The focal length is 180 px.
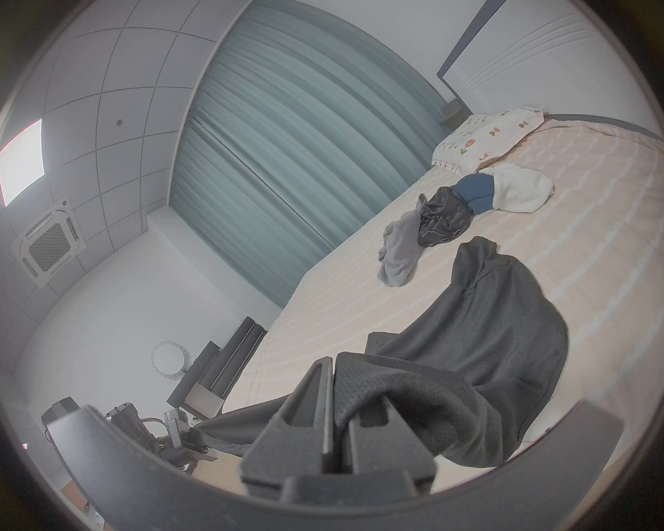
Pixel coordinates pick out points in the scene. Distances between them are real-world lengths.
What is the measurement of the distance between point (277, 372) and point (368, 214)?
1471mm

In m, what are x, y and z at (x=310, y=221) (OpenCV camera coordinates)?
(-0.221, -0.477, 1.856)

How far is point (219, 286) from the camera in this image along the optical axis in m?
2.472

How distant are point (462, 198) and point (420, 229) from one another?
0.505 ft

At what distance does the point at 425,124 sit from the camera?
3.699 ft

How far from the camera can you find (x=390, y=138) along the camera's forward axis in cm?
122.0

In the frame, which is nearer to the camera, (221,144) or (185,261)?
(221,144)

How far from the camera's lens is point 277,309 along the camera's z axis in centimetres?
295.3

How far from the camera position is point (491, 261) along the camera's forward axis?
27.0cm

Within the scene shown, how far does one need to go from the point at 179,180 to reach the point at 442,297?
3326 millimetres

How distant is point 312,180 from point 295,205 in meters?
0.326

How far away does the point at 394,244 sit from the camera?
495 mm

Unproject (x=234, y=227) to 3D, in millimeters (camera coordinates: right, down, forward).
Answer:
(-1314, -526, 2218)

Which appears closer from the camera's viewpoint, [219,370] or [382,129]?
[382,129]

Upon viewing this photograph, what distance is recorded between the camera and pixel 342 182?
5.065 ft

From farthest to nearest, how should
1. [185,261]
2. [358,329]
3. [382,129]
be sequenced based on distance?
[185,261]
[382,129]
[358,329]

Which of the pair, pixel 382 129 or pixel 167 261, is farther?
pixel 167 261

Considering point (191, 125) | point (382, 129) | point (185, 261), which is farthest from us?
point (185, 261)

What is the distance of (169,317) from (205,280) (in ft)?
2.667

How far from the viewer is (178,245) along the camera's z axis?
7.442 feet

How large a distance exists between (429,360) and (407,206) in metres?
0.841

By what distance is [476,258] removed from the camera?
0.988ft

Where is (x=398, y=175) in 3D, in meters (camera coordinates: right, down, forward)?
(0.569, -0.768, 1.370)
